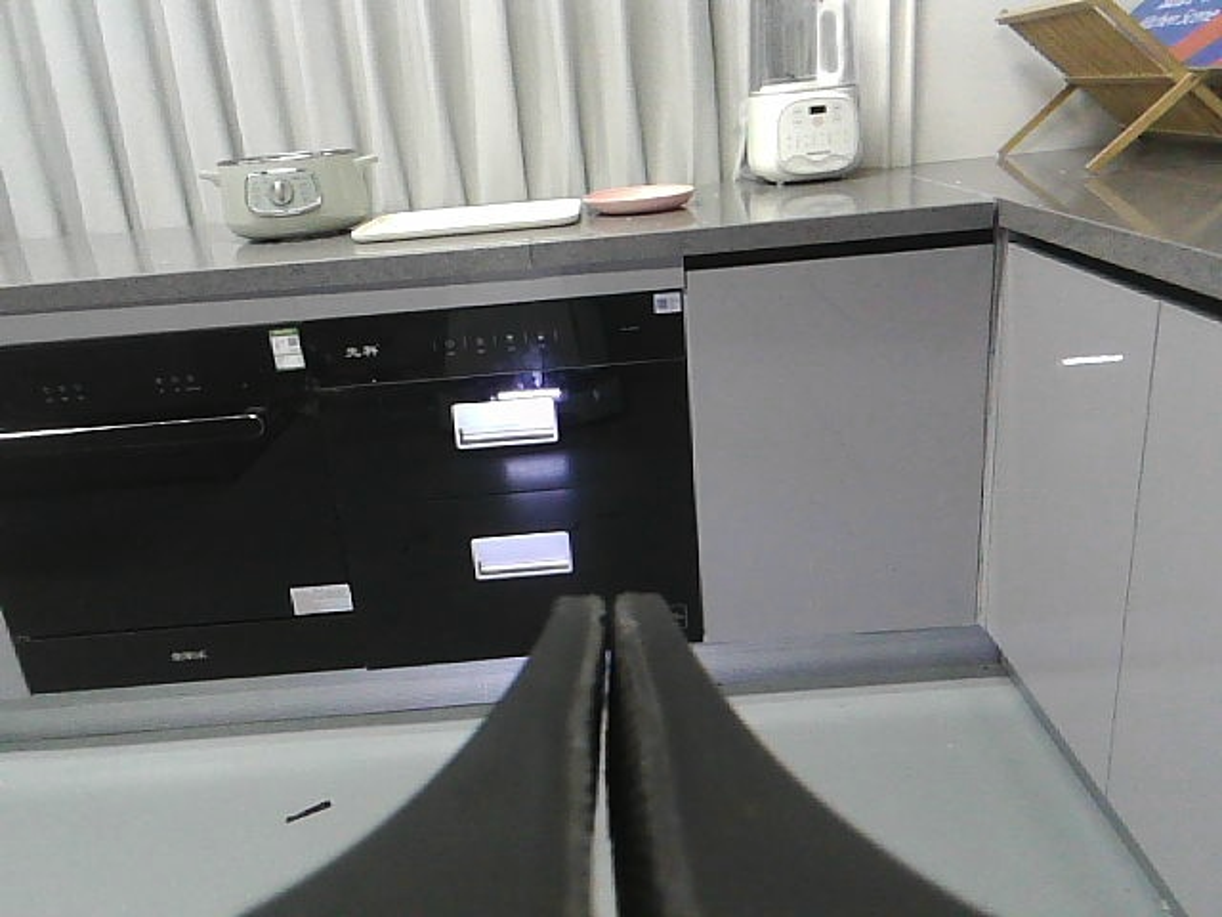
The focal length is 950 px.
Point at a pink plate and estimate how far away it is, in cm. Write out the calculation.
Location: (638, 199)
Edges: (585, 204), (690, 195)
Size in the image = √((690 - 585)² + (204 - 195)²) = 105 px
Actual size ≈ 17.8 cm
Distance from the camera = focal length × actual size / size in the image = 950 × 17.8 / 105 = 161.0 cm
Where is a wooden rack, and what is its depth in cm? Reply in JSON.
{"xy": [1110, 58], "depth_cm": 160.4}
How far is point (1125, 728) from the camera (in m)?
1.149
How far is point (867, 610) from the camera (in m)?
1.639
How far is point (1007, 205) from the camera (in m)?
1.354
